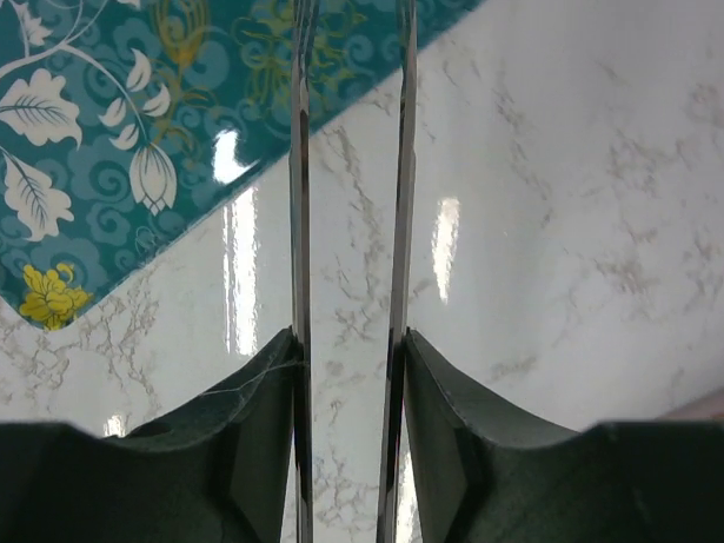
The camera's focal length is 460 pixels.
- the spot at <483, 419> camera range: 7.8 centimeters
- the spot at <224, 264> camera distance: 30.8 centimeters
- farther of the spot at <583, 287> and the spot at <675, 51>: the spot at <583, 287>
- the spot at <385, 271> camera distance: 30.2 centimeters
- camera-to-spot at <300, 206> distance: 29.1 centimeters
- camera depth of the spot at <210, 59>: 26.2 centimeters
